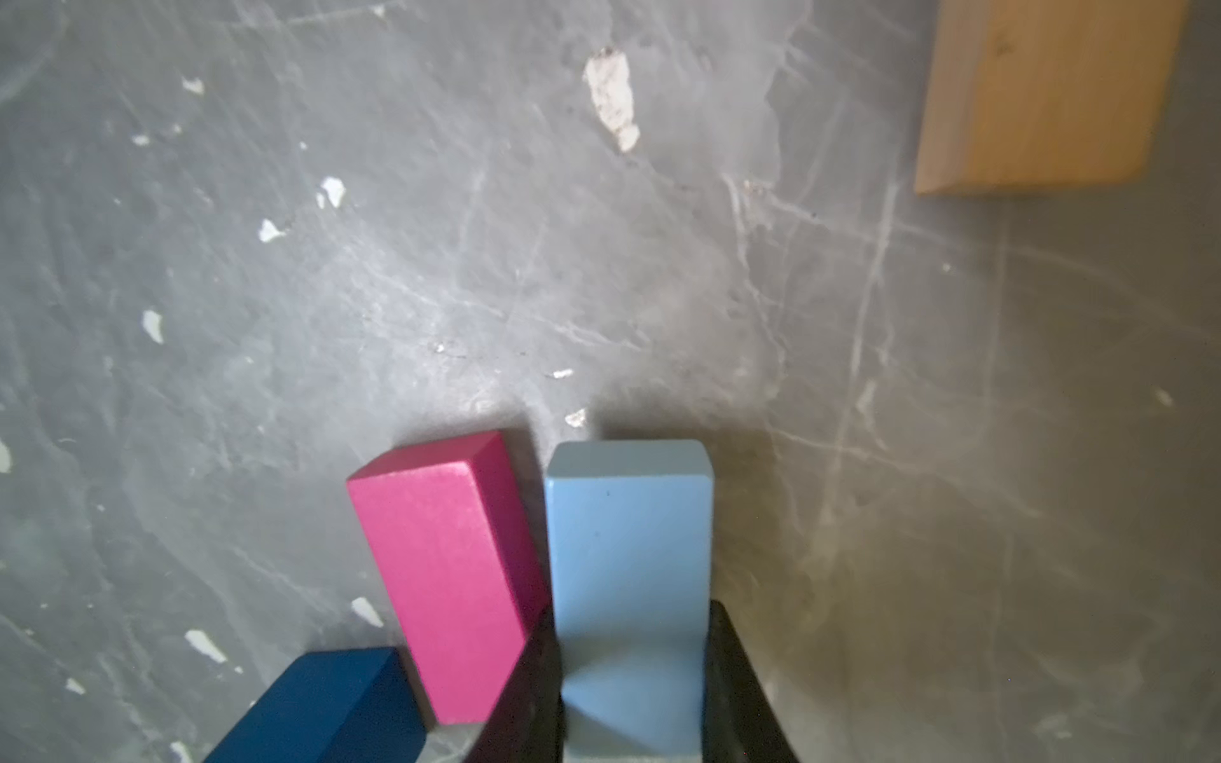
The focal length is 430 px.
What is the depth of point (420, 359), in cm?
9.5
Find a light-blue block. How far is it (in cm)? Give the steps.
Location: (629, 491)
Edge pixels: (553, 598), (709, 598)
Span in the image = 709 - 553 = 156 px
Actual span ~ 2.9 cm
Distance = focal length * actual span / span in the image = 430 * 2.9 / 156 = 8.0 cm
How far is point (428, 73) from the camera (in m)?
0.08
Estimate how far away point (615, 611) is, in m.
0.08
